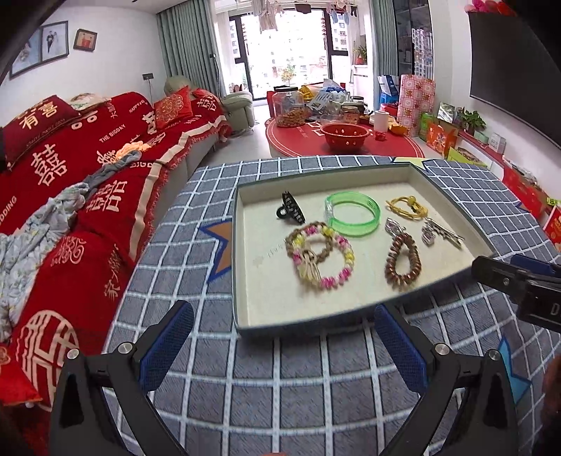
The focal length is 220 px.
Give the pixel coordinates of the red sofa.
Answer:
(87,168)

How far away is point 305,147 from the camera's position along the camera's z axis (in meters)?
0.775

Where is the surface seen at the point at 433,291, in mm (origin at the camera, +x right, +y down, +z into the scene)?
(147, 50, 170)

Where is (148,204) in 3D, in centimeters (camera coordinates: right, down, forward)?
(-60.9, -16.2, 83.8)

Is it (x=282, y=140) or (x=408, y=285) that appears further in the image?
(x=282, y=140)

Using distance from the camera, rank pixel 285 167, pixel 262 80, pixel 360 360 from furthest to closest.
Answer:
pixel 262 80
pixel 285 167
pixel 360 360

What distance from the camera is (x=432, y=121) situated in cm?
169.8

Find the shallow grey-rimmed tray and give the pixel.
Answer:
(238, 246)

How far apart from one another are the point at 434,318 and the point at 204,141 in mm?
1837

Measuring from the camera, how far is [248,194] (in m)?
0.305

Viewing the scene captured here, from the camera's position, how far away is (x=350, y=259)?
213mm

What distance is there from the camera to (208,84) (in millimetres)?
2397

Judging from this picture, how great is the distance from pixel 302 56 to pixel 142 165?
4.226 metres

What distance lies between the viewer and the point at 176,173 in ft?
3.598

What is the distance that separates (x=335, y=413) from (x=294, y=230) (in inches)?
7.53

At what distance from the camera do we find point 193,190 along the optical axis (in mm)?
371

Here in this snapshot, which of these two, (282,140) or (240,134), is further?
(240,134)

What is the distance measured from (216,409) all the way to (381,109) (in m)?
3.001

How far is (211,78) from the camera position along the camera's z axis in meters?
2.350
